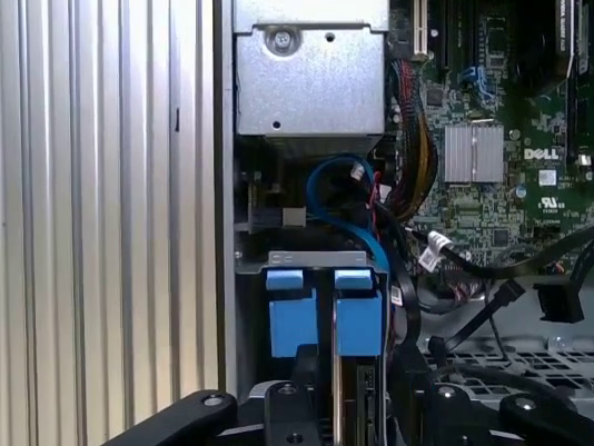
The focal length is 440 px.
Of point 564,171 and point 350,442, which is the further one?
point 564,171

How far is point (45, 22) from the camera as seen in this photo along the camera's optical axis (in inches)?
14.16

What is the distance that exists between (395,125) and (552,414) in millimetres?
252

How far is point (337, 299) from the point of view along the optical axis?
0.20 metres

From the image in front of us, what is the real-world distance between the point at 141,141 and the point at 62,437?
0.820 feet

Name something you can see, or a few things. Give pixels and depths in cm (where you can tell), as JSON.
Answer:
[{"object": "disk", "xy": [356, 410], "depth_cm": 20.2}, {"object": "glossy blue cable", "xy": [313, 192]}, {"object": "blocky plug", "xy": [560, 299], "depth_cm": 14.6}]

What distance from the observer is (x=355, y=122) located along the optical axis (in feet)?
0.60

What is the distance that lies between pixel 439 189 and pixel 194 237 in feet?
0.65

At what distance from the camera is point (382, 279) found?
203 mm

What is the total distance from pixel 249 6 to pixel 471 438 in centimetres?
17.4

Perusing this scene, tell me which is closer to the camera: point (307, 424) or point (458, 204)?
point (307, 424)

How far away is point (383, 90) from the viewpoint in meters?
0.18

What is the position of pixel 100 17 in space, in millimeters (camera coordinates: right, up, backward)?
(-157, 165, -358)

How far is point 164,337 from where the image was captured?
0.36 m

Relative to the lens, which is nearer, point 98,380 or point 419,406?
point 419,406

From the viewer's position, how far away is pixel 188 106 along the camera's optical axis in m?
0.36

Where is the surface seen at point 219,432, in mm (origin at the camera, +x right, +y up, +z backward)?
(-18, -49, -103)

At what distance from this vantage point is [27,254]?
364mm
